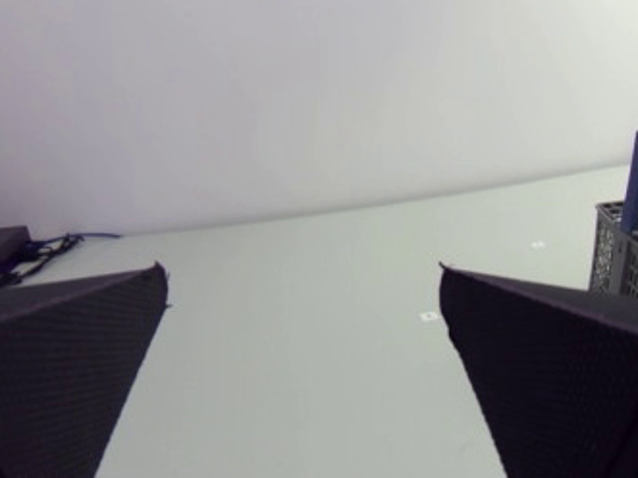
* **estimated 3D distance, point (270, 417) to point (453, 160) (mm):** 620
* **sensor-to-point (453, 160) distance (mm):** 807
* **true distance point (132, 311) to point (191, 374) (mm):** 361
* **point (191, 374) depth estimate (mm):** 414
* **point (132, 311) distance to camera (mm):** 87
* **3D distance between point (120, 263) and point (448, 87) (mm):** 661
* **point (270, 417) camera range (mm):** 356
